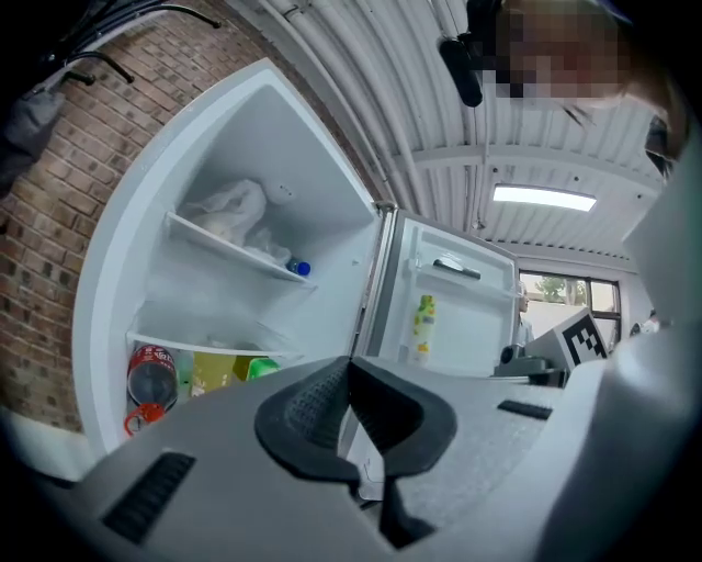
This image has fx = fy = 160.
Q1. distance the surface at <354, 267> and the blue cap @ <302, 267>
Answer in a sentence.
A1. The direct distance between the surface at <354, 267> and the blue cap @ <302, 267> works out to 166 mm.

Q2. How much distance lies between the white bag @ <230, 214> and the surface at <466, 208>, point to point? Answer in a sentence.
A2. The vector from the white bag @ <230, 214> to the surface at <466, 208> has a length of 2609 mm.

Q3. Find the depth of the blue cap @ <302, 267>. Answer in a sentence.
A3. The blue cap @ <302, 267> lies at roughly 500 mm from the camera.

Q4. how about the white bag @ <230, 214>, is it farther than 100 mm from the camera
A4. yes

Q5. Checking: how far is the surface at <381, 352> from my camera right now? Tell me briefly.
A5. The depth of the surface at <381, 352> is 359 mm.

